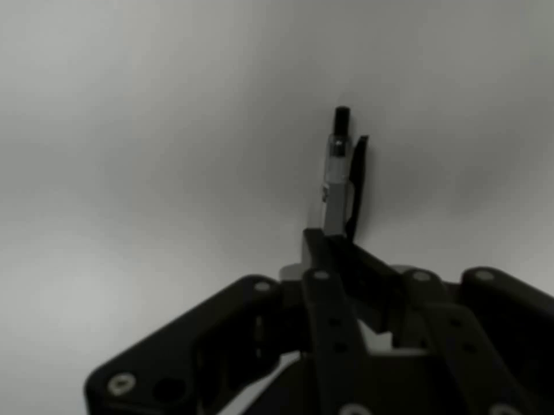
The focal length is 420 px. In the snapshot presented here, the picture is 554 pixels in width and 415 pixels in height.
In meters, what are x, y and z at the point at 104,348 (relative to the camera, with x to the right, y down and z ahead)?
(-0.074, 0.061, 0.178)

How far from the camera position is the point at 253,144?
156 millimetres

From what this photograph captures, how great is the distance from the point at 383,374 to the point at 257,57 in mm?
107

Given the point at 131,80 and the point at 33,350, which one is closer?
the point at 131,80

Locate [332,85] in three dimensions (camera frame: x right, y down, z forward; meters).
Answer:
(0.020, -0.043, 0.152)

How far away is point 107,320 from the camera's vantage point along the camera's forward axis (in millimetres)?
173

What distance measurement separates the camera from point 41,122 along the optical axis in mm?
144

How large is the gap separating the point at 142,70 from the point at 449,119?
112 millimetres

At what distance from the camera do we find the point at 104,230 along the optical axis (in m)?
0.160

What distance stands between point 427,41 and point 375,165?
0.152 ft

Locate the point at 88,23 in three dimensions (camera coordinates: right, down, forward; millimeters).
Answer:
(-62, -60, 135)

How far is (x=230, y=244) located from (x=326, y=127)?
59 mm

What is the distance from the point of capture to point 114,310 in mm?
172

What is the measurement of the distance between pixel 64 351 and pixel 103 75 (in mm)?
117

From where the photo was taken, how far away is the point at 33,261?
161 millimetres

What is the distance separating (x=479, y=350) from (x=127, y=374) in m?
0.073

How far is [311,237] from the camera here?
0.523 ft

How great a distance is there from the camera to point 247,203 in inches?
6.43

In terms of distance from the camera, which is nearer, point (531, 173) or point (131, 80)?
point (131, 80)

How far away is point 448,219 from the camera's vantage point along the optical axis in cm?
17.6
